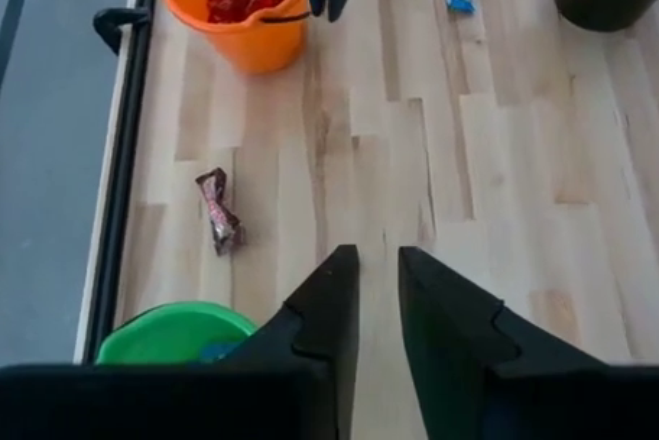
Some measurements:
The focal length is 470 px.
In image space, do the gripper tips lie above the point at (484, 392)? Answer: yes
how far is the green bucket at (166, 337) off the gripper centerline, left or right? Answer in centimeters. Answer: 16.1 cm to the left
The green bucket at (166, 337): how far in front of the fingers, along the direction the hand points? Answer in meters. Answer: 0.244 m
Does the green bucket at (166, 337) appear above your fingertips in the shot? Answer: no
